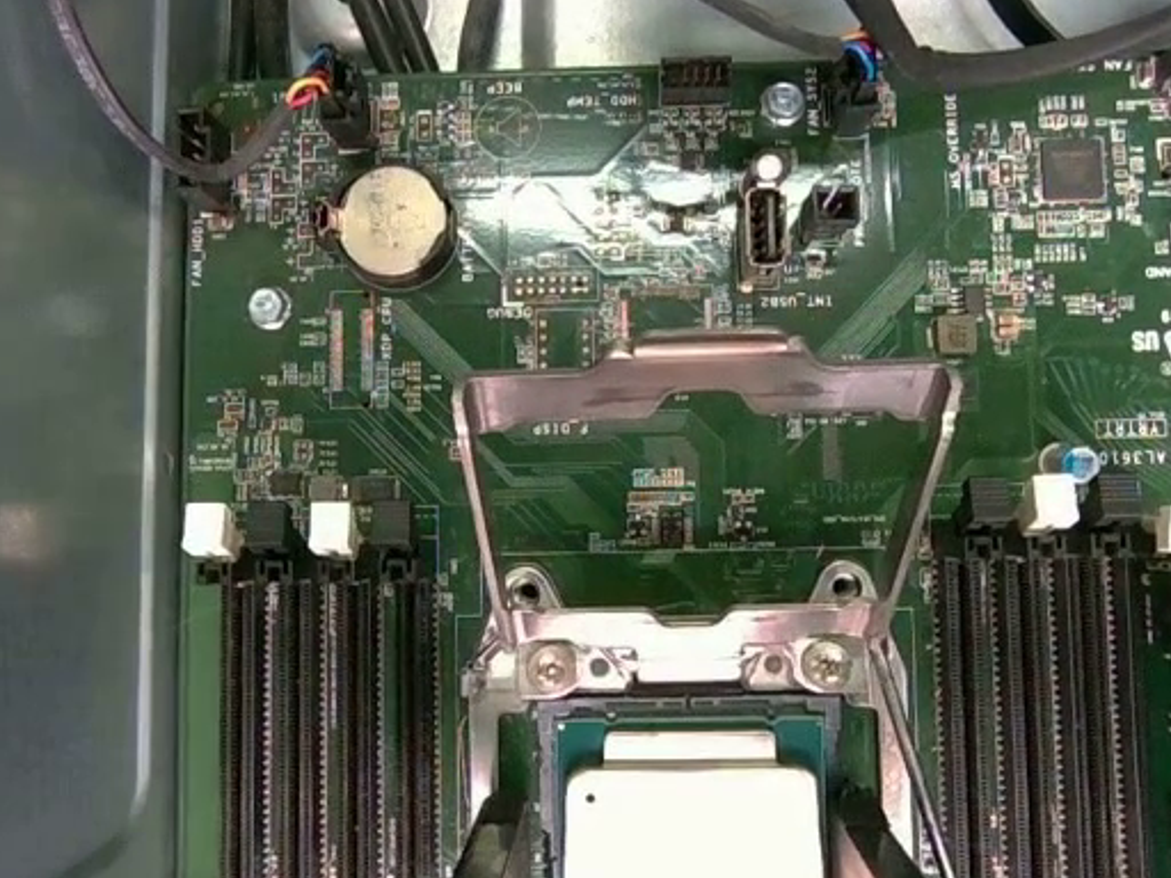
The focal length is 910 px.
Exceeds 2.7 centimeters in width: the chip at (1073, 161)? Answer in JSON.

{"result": false}

